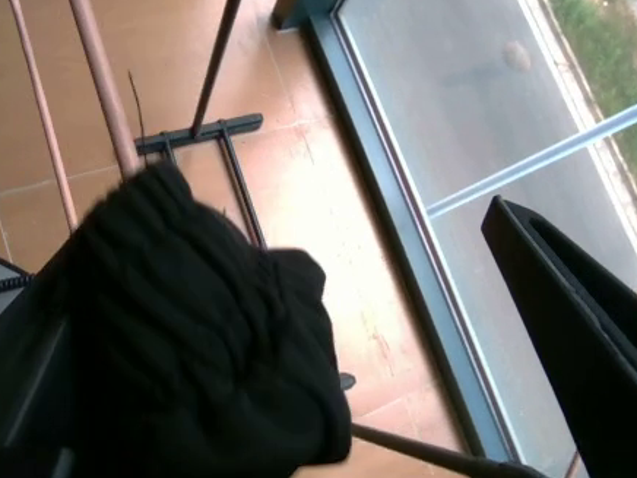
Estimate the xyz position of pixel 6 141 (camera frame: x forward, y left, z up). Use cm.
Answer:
(98.3, 69.1, 21.7)

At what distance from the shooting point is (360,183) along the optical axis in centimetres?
119.7

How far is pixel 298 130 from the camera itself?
1.171m

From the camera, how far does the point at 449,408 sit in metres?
1.187

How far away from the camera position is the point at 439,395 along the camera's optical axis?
46.59 inches

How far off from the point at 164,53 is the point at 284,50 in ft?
0.982

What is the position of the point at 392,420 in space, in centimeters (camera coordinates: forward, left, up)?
(113.4, -17.1, -42.8)

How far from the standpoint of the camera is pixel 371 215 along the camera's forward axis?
1.193 metres

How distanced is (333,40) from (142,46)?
1.553 ft

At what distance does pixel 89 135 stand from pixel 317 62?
0.589m

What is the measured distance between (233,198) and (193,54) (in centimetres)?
37.5

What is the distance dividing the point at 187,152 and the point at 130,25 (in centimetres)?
36.4

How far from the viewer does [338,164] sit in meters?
1.187

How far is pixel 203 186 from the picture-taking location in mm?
1087

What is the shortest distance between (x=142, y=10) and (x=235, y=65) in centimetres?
26.9

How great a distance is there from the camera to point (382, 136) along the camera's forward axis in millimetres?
1208

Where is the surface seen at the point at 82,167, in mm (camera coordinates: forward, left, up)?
(1019, 532, 161)

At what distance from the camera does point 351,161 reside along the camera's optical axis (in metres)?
1.200
